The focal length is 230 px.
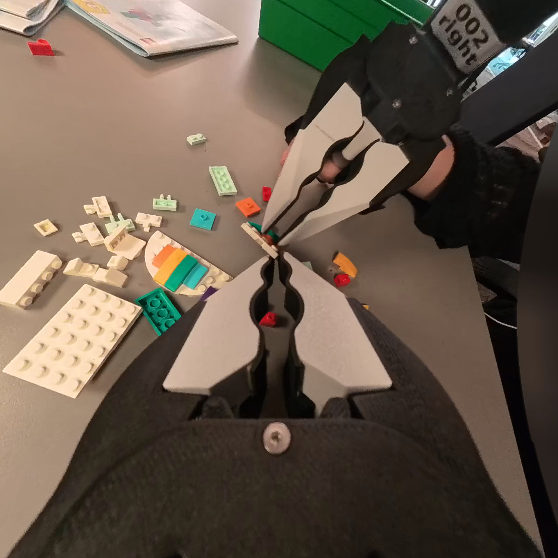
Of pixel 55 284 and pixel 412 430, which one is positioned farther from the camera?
pixel 55 284

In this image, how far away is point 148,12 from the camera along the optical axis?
1.012 feet

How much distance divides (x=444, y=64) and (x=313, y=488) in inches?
9.11

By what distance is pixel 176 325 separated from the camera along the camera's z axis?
0.274 feet

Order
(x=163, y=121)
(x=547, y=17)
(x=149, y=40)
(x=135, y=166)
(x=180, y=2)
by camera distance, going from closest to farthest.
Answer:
(x=547, y=17) → (x=135, y=166) → (x=163, y=121) → (x=149, y=40) → (x=180, y=2)

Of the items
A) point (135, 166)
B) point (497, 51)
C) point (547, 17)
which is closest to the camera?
point (547, 17)

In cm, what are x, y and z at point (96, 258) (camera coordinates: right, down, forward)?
(-11.7, -1.3, 14.9)

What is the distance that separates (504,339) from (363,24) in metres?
0.460

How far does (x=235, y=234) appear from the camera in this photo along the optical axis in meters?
0.191

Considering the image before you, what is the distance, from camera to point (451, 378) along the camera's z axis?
0.189 m

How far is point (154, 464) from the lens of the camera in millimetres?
46

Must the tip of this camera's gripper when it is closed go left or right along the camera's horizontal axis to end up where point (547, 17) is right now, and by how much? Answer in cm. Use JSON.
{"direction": "right", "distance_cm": 12.1}

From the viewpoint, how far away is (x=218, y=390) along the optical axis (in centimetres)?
6.4

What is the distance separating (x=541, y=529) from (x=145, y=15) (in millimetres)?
640

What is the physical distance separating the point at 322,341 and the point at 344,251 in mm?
158

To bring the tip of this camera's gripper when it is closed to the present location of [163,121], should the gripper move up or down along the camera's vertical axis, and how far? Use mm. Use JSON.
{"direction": "up", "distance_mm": 138}

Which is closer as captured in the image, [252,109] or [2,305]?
[2,305]

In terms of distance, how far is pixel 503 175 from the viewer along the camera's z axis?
0.234 meters

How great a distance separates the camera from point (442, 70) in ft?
0.498

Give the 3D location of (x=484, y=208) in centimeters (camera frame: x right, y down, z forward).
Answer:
(21.2, -7.3, 24.2)

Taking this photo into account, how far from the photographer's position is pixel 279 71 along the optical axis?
357mm

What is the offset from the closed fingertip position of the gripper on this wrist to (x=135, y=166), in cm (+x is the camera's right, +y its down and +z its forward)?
(-11.8, -7.8, 4.1)

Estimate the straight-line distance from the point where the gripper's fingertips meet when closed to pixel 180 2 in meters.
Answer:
0.478

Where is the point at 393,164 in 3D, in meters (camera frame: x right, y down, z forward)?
(0.075, -0.075, 0.153)

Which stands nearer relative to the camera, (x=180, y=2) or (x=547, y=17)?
(x=547, y=17)

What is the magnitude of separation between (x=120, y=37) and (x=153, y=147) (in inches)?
7.08

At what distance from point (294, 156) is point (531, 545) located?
16.3 centimetres
